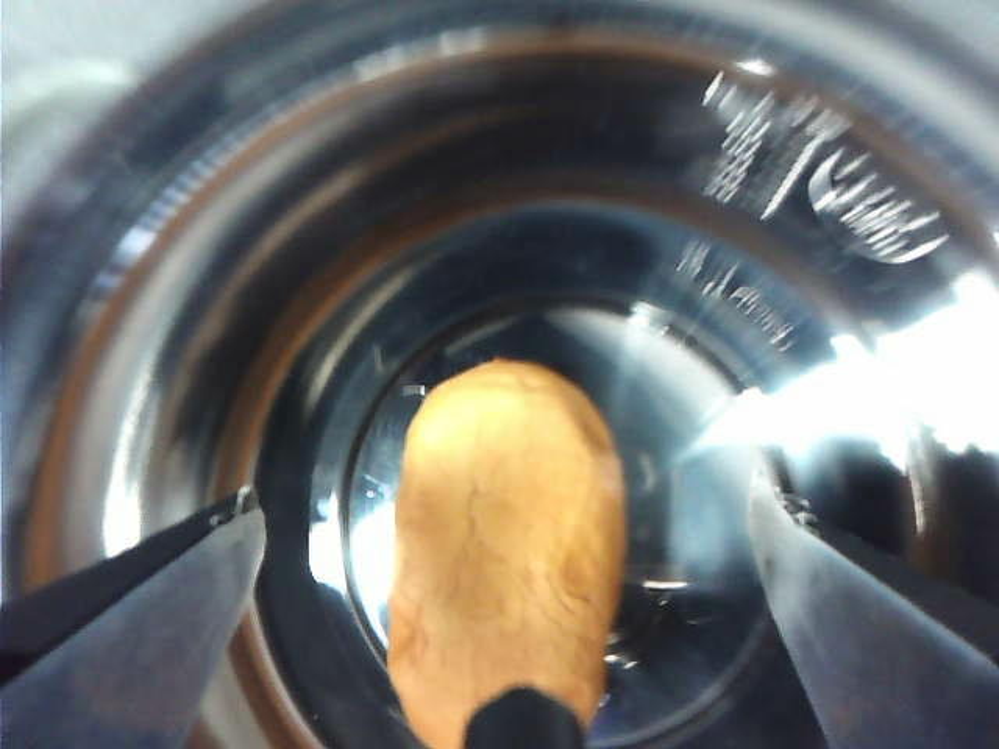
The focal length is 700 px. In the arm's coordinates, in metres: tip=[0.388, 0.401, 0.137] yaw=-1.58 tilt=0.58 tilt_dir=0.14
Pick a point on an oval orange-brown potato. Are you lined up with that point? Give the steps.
Oval orange-brown potato: pixel (503, 539)
Going straight down, the gripper lands at: (511, 508)
Gap right in the image ~ 0.001 m
Gap up in the image ~ -0.005 m
Image right, in the arm's axes = (cos(yaw), sin(yaw)) = (cos(-1.58), sin(-1.58)) = (-0.009, -1.000)
Image up, in the arm's axes = (-sin(yaw), cos(yaw)) = (1.000, -0.009)
Move = gap right * image right + gap up * image up = 0.001 * (-0.009, -1.000) + (-0.005) * (1.000, -0.009) = (-0.005, -0.001) m
New position = tip + move = (0.388, 0.401) + (-0.005, -0.001) = (0.383, 0.400) m
Length of the move = sqrt((-0.005)**2 + (-0.001)**2) = 0.005 m
Lined up (within 0.02 m)? 0.005 < 0.02, so yes
